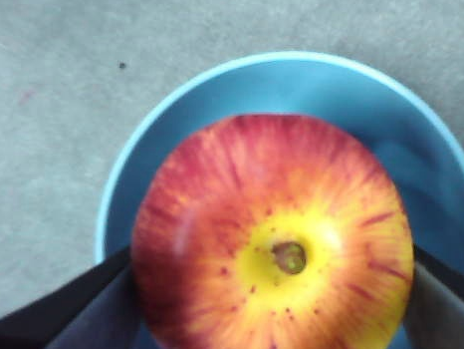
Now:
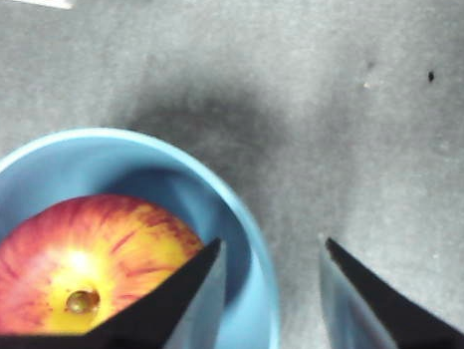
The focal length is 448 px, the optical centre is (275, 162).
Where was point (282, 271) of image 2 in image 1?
hidden
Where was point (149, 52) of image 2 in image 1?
[341, 38]
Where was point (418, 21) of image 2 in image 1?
out of view
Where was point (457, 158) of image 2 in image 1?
out of view
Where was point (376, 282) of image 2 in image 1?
on the gripper
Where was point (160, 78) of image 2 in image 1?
hidden
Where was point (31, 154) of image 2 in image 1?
[254, 71]
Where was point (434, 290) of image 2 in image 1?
out of view
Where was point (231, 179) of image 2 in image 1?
hidden
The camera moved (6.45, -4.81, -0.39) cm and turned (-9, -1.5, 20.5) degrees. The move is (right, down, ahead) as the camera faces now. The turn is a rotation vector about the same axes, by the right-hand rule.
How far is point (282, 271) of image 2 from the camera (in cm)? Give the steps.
Same point in image 1: hidden, so can't triangulate
Depth by eye ≈ 19.2 cm
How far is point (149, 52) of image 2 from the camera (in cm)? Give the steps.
Same point in image 1: (341, 38)
Lens distortion: small
Corrected for the turn = (341, 38) rotated by (9, 1.5, -20.5) degrees = (293, -60)
Parallax in x = 293 - 149 = 144 px
Pixels from centre = 293 - 275 = 18 px
Depth = (focal length * move right - pixels from centre * move ahead) / parallax = (448 * 6.45 - 18 * (-0.39)) / 144 = (2889.6 - (-7.02)) / 144 = 2896.62 / 144 = 20.1 cm
